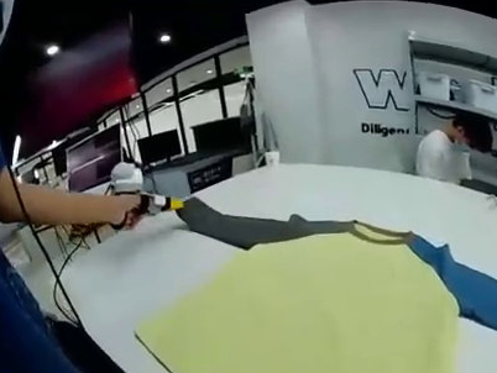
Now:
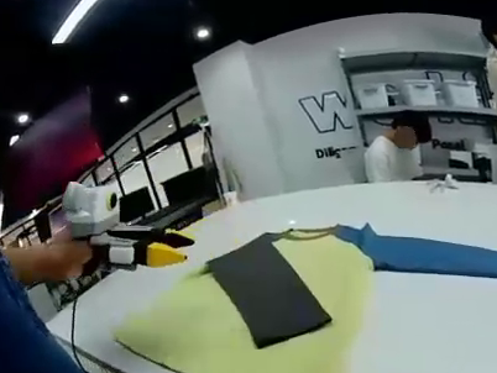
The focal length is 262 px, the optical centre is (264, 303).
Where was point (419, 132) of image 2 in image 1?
[479, 138]
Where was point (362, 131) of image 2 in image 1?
[416, 117]
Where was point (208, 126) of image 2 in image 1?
[252, 78]
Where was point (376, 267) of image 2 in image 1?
[461, 312]
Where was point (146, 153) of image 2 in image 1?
[180, 95]
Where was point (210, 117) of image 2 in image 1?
[256, 70]
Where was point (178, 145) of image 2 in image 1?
[216, 91]
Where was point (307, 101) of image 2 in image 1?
[362, 73]
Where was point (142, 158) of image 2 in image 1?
[175, 100]
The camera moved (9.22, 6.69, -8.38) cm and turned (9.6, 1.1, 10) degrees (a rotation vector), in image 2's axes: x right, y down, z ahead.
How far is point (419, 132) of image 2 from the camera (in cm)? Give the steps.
Match in image 1: (479, 138)
Lens distortion: too large to triangulate
Depth ≈ 103.8 cm
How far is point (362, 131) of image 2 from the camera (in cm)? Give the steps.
Match in image 1: (416, 117)
Lens distortion: too large to triangulate
Depth ≈ 210.4 cm
